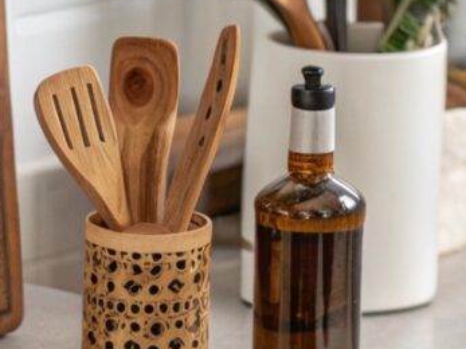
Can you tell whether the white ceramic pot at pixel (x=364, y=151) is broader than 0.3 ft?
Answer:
yep
